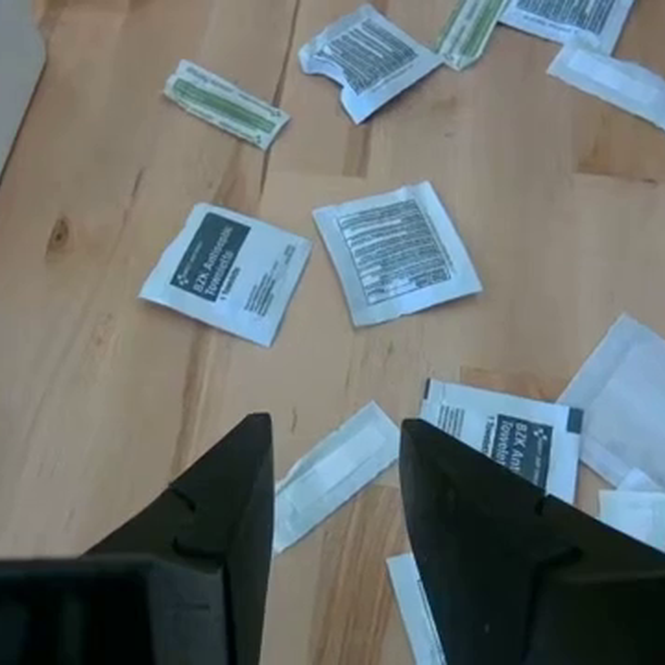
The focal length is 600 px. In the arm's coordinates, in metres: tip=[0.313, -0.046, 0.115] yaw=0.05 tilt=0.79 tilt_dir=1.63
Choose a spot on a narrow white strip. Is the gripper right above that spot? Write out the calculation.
Narrow white strip: pixel (327, 473)
Spot straight below the gripper: (323, 526)
Gap right in the image ≈ 0.002 m
Gap up in the image ≈ 0.018 m
Image right, in the arm's axes = (cos(yaw), sin(yaw)) = (cos(0.05), sin(0.05)) = (0.999, 0.050)
Image up, in the arm's axes = (-sin(yaw), cos(yaw)) = (-0.050, 0.999)
Move = gap right × image right + gap up × image up = 0.002 × (0.999, 0.050) + 0.018 × (-0.050, 0.999) = (0.001, 0.018) m
New position = tip + move = (0.313, -0.046) + (0.001, 0.018) = (0.314, -0.028) m
Length of the move = √(0.001² + 0.018²) = 0.018 m
Lined up (within 0.02 m)? 0.018 < 0.02, so yes
